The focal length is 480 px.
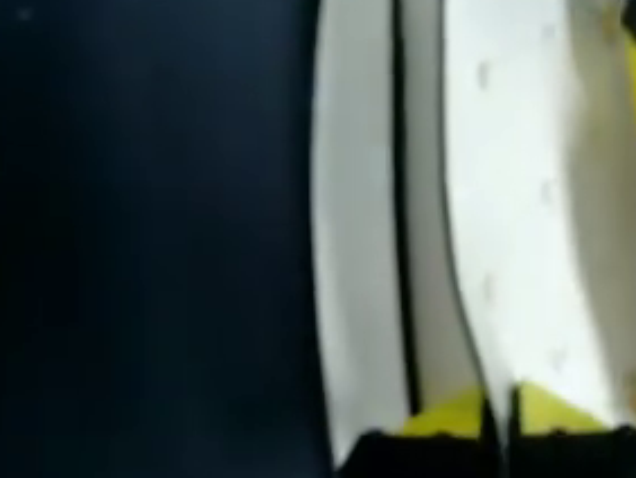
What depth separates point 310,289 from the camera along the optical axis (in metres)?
0.14

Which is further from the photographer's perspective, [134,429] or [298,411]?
[298,411]

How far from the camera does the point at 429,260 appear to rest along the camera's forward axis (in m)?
0.14

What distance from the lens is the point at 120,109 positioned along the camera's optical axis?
0.11 m

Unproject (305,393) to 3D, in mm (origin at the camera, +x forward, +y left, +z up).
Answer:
(130, 6, -42)

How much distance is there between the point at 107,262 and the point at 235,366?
1.62 inches

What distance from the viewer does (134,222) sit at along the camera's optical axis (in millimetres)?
113

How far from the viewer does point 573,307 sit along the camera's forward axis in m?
0.13

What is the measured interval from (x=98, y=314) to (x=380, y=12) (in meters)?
0.12

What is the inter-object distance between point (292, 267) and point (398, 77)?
6.7 cm

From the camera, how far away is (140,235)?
0.11m

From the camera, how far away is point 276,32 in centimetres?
13.2

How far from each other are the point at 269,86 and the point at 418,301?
0.07 meters

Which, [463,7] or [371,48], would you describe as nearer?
[463,7]

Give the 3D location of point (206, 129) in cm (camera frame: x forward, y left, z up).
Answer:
(12.2, 3.1, 2.7)

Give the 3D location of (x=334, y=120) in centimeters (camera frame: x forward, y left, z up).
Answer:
(14.1, -0.4, 3.5)

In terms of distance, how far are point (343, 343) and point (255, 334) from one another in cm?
2.7

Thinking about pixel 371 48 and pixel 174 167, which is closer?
pixel 174 167

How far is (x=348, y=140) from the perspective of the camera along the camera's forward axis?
140 mm

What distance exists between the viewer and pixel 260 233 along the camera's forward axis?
12.8 cm

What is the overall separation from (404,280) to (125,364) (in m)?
0.08
